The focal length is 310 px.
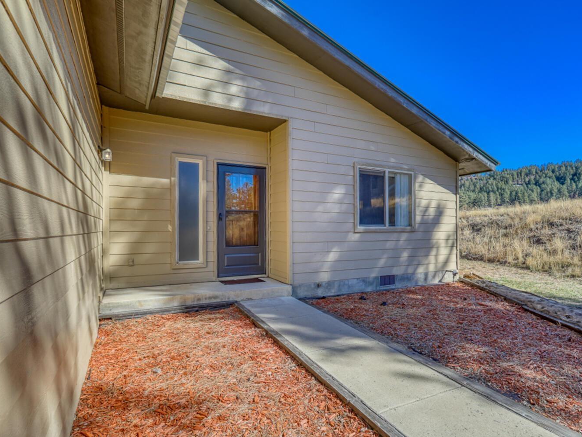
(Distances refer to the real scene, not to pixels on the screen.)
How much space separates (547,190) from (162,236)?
33593mm

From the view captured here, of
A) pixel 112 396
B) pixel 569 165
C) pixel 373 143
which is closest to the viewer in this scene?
pixel 112 396

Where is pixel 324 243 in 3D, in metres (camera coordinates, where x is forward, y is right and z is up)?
(5.23, 0.59, -0.43)

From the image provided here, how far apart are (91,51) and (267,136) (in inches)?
116

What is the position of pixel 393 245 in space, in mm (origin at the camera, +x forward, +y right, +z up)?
(5933, 2021, -528)

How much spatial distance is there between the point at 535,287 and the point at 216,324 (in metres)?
6.38

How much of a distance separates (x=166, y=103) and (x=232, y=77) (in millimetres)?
1016

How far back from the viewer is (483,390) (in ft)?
7.05

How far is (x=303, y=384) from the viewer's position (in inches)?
91.4

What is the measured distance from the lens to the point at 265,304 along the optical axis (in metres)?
4.35

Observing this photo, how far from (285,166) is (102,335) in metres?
3.31

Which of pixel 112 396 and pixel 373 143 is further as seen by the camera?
pixel 373 143

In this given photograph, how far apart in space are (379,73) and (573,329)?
451cm

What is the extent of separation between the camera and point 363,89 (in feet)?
17.8

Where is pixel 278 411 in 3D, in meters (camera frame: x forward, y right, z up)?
(2.00, -0.08, -1.25)

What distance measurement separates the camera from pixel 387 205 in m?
5.94

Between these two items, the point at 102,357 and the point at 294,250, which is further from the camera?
the point at 294,250

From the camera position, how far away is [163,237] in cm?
485

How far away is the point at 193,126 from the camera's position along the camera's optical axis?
199 inches

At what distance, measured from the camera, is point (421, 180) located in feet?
20.5

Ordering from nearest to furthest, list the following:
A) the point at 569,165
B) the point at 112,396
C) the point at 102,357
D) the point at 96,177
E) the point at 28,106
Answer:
the point at 28,106 < the point at 112,396 < the point at 102,357 < the point at 96,177 < the point at 569,165

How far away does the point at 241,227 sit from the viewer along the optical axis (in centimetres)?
544
